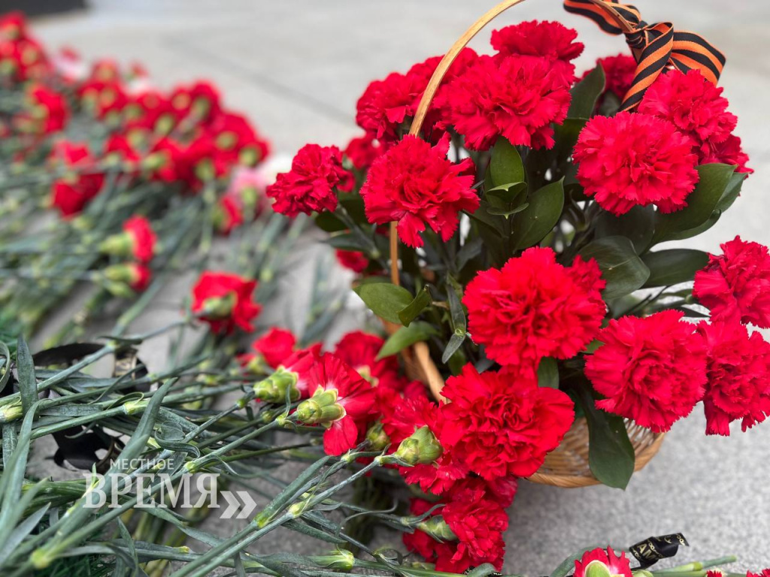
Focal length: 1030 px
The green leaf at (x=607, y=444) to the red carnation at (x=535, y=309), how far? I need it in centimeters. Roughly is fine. About 13 cm apart.
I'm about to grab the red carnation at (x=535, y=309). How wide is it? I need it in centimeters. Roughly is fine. Roughly 7 cm.
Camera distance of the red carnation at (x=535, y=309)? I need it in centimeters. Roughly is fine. The camera is 51 cm from the red carnation at (x=535, y=309).
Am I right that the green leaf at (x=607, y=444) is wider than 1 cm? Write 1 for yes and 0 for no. 1
